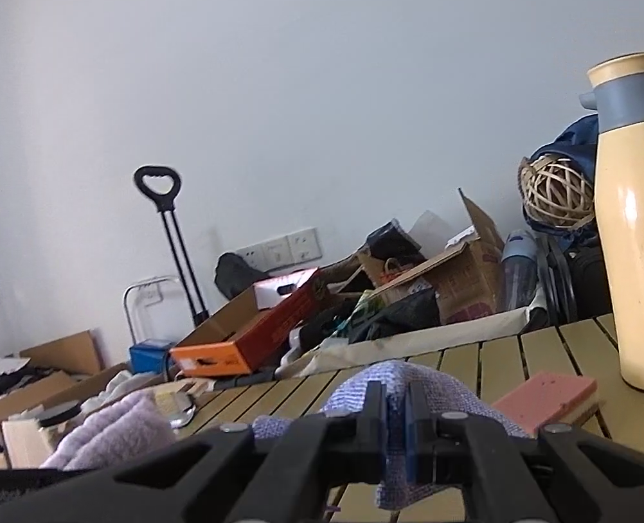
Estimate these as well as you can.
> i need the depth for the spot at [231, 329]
117.6 centimeters
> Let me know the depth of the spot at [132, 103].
152.7 centimeters
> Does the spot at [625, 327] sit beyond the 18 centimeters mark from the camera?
Yep
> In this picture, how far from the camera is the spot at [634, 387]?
38.8 centimeters
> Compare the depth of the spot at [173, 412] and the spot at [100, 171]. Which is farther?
The spot at [100, 171]
